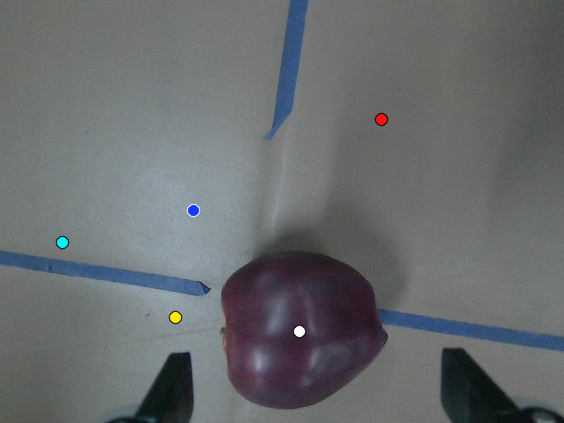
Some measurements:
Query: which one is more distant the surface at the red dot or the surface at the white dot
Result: Farther: the surface at the red dot
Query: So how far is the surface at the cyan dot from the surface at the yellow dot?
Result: I get 0.086 metres.
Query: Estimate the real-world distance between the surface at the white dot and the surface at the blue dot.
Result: Roughly 0.102 metres in a straight line.
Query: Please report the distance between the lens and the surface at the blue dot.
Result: The depth is 0.250 metres.
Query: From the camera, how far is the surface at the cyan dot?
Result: It's roughly 0.261 metres from the lens.
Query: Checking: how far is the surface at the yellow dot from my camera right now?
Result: Somewhere near 0.268 metres.
